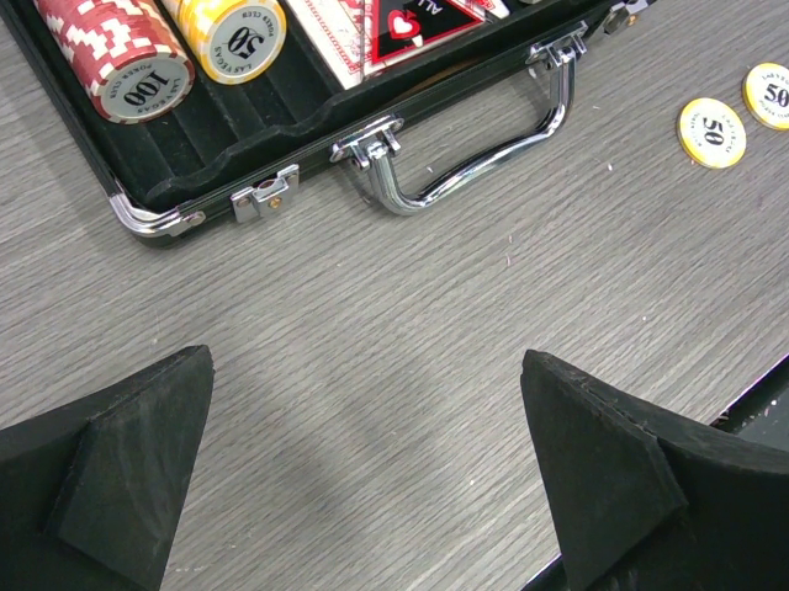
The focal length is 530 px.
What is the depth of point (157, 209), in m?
0.19
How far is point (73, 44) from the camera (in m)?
0.19
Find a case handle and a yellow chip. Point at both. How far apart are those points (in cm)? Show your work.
Case handle: at (369, 147), depth ≈ 21.1 cm
Yellow chip: at (710, 128), depth ≈ 28.2 cm
Gap across the image ≈ 18.4 cm
Depth gap = 28.2 - 21.1 = 7.1 cm
Total distance = √(gap across the image² + depth gap²) = √(18.4² + 7.1²) = 19.7 cm
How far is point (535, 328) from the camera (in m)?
0.24
